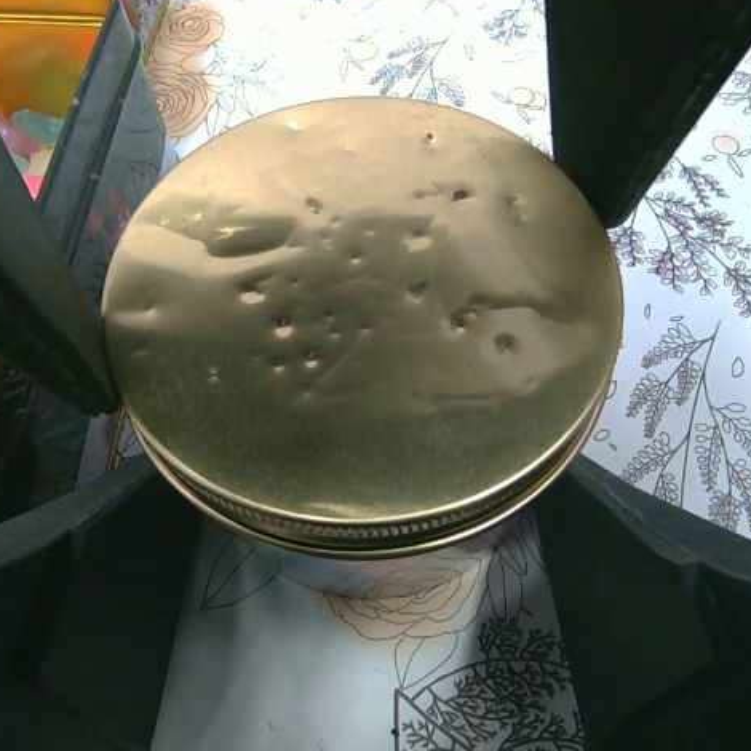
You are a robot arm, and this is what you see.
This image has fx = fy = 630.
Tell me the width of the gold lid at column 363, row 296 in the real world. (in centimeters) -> My estimate is 7.8 cm.
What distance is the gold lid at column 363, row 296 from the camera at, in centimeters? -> 9.5 cm, roughly.
